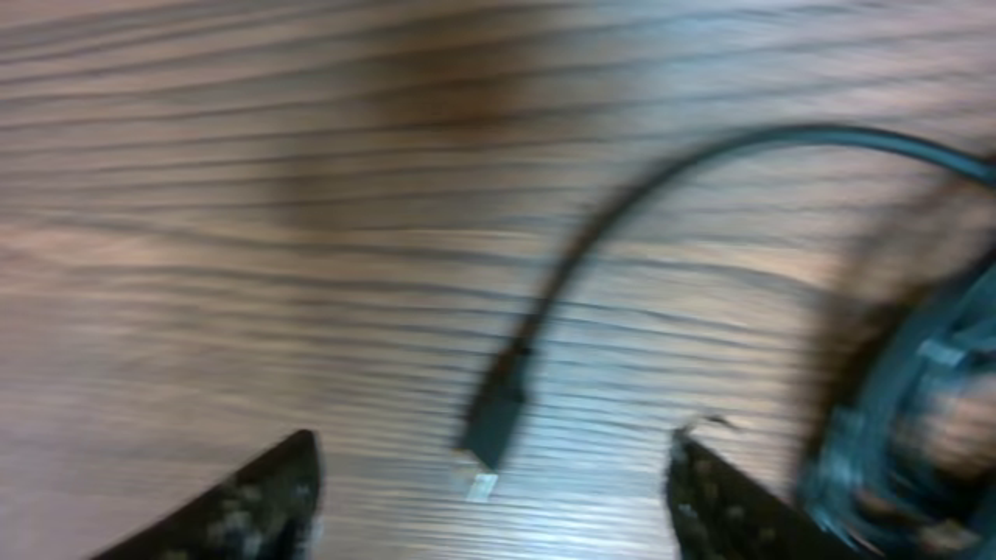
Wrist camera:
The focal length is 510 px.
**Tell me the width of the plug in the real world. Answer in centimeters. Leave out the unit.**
1.4

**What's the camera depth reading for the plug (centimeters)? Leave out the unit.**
14.3

